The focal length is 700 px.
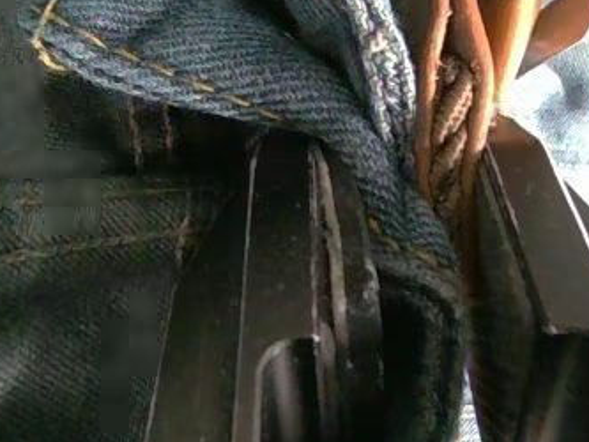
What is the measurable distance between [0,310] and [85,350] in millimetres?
11

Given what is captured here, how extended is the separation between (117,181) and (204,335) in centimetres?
3.4

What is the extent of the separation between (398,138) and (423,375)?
0.025 meters

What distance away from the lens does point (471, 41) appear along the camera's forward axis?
0.240 ft

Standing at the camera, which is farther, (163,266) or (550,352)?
(163,266)

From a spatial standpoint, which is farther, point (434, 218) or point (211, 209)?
point (211, 209)

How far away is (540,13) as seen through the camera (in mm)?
77

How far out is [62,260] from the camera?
8.4 centimetres

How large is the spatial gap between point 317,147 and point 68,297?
3.4 cm

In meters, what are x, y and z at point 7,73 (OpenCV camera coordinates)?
(-0.035, -0.018, 0.084)

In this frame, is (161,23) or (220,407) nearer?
(220,407)

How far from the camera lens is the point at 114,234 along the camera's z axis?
89 mm

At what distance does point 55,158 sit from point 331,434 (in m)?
0.047

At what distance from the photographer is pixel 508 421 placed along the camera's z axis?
0.223ft

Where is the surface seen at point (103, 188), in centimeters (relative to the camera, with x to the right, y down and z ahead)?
(-2.4, -0.4, 8.9)

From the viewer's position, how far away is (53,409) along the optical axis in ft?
0.268

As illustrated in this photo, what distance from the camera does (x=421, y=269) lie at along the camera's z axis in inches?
2.88

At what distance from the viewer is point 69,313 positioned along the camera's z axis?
0.276 feet

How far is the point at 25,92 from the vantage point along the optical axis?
85mm

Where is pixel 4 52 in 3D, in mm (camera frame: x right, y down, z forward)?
(-35, -21, 83)
